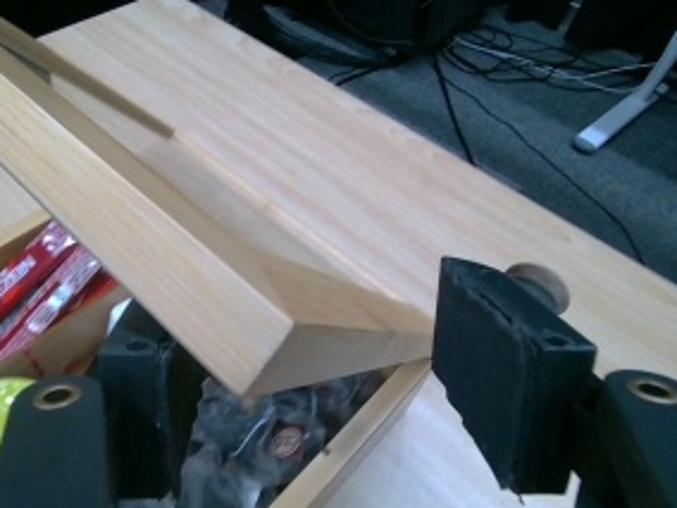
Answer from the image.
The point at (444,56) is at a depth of 1870 millimetres.
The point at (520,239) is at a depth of 440 millimetres.
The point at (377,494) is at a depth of 296 millimetres.
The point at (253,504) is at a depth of 238 millimetres.
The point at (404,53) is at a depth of 1784 millimetres.
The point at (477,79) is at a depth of 1803 millimetres.
